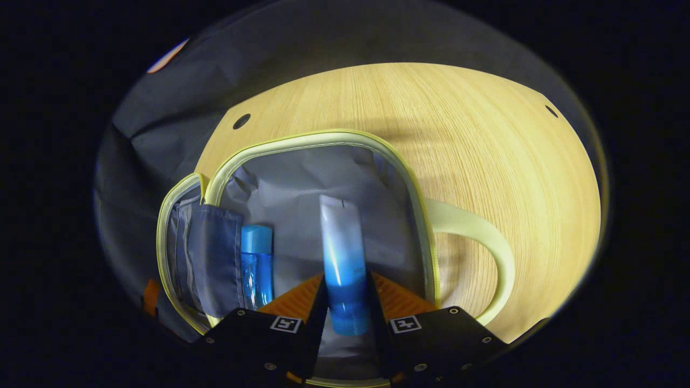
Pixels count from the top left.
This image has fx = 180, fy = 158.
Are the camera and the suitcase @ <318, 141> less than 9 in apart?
Yep
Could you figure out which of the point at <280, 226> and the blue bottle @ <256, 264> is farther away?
The point at <280, 226>
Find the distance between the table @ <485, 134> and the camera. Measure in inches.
~5.8 in
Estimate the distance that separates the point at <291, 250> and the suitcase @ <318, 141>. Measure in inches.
~5.0 in
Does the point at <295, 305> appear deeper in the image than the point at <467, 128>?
Nope
